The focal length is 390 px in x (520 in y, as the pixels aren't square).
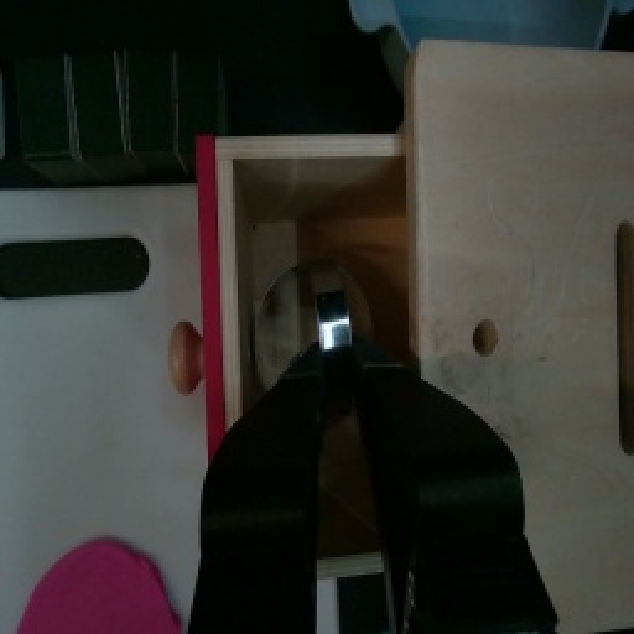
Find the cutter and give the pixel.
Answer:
[303, 310]

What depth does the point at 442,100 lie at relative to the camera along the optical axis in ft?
0.395

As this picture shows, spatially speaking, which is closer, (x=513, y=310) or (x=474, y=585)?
(x=474, y=585)

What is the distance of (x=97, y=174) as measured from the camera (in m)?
0.203

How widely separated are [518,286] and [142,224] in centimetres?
18.8

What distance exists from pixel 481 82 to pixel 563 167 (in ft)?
0.113

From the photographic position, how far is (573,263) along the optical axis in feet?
0.413

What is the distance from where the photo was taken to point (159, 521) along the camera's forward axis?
21.4cm

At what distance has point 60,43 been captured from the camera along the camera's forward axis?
209mm

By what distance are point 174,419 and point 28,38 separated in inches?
6.79

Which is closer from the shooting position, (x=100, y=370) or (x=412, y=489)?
(x=412, y=489)

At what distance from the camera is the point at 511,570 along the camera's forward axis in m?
0.067

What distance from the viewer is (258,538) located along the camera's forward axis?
7.1 centimetres

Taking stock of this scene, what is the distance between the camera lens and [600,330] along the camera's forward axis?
0.127 meters

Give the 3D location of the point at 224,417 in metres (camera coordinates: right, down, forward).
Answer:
(-0.030, 0.024, 0.125)

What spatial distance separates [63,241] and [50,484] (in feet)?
0.323

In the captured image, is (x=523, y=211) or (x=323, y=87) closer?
(x=523, y=211)

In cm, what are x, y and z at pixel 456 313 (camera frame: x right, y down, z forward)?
(4.4, -0.1, 12.0)
